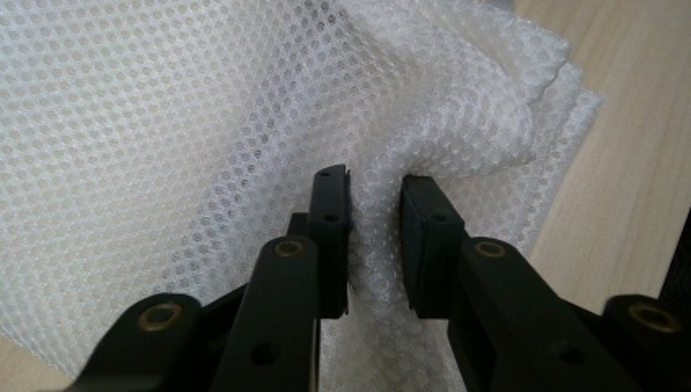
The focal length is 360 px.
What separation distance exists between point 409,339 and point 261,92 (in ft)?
0.309

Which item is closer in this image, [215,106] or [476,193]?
[476,193]

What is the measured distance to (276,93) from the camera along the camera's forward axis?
0.412ft

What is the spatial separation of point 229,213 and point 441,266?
7.2 cm

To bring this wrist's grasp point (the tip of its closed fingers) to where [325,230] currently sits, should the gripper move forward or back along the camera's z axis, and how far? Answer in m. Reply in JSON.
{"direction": "back", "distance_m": 0.030}

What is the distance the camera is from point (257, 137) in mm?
122

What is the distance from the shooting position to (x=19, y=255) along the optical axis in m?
0.125

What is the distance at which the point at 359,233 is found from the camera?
9.8 cm

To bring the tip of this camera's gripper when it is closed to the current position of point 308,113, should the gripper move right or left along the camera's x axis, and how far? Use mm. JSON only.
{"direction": "left", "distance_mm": 23}

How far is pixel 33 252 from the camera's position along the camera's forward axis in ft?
0.417

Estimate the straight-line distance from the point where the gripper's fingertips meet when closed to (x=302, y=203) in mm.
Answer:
25

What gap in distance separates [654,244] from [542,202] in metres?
0.045

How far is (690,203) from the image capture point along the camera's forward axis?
0.386 feet

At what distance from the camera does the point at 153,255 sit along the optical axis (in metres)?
0.122

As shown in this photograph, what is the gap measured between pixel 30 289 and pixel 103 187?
0.043 m

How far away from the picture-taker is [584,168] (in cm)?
12.2

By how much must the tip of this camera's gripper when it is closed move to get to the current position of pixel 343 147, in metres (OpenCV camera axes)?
(-0.011, -0.018, 0.008)

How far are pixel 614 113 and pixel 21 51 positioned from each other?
215 millimetres

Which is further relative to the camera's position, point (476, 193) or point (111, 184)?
point (111, 184)

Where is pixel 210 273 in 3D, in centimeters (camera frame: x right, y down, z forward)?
(-4.4, 2.5, 11.6)

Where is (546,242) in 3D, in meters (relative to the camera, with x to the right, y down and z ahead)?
(0.067, 0.015, 0.117)

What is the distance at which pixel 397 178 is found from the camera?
99mm

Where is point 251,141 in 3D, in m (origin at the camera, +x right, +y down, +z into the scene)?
(-0.032, -0.019, 0.122)

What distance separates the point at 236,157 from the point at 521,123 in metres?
0.088
